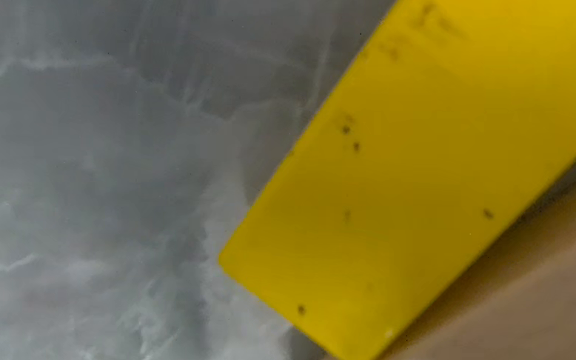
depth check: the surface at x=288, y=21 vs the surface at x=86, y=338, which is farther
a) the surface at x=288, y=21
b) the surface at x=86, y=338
b
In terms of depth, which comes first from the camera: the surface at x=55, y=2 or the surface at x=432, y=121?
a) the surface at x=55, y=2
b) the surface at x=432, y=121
b
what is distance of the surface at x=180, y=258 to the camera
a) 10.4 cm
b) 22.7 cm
a
